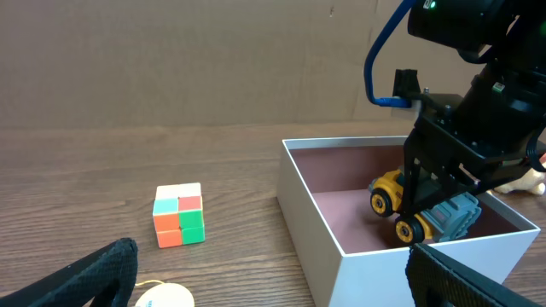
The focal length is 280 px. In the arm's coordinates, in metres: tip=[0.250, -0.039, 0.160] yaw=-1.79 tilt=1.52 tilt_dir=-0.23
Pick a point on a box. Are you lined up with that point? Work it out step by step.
Box: at (353, 255)
Spot straight below the gripper: below the picture
Offset right in the picture ≈ 0.067 m
Offset up in the picture ≈ 0.075 m
Picture right, in the arm's axes = (cos(yaw), sin(yaw)) = (cos(-1.79), sin(-1.79)) = (-0.217, -0.976)
Picture up, in the arm's axes = (-sin(yaw), cos(yaw)) = (0.976, -0.217)
Move = offset right × picture right + offset up × picture up = 0.067 × (-0.217, -0.976) + 0.075 × (0.976, -0.217) = (0.059, -0.082) m
Goal = tip + move = (0.250, -0.039) + (0.059, -0.082) = (0.309, -0.121) m
Length of the move = √(0.059² + (-0.082)²) = 0.101 m
Lined up (within 0.02 m)? 0.101 ≥ 0.02, so no
